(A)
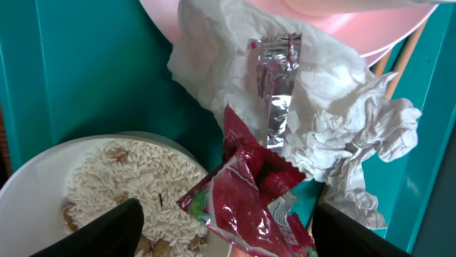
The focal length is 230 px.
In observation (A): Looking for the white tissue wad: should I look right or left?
Right
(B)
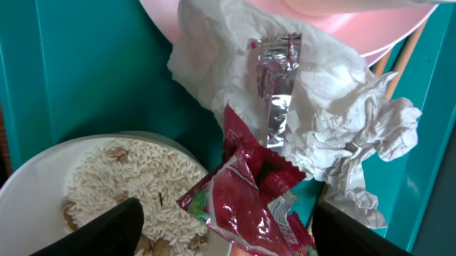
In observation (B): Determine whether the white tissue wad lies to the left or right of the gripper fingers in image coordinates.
Right
